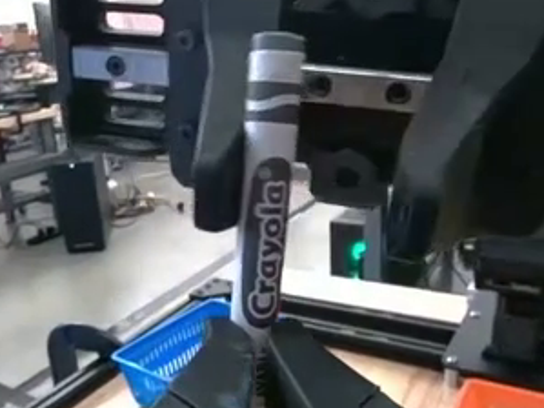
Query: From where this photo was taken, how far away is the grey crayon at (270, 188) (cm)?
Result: 9.7 centimetres.
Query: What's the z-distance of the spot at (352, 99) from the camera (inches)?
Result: 6.1 inches.
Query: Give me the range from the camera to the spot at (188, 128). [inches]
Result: 6.2 inches.
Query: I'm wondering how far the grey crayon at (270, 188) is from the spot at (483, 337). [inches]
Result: 22.2 inches.
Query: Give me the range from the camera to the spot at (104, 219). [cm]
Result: 360.2 centimetres.
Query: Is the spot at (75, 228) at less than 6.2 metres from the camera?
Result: Yes.
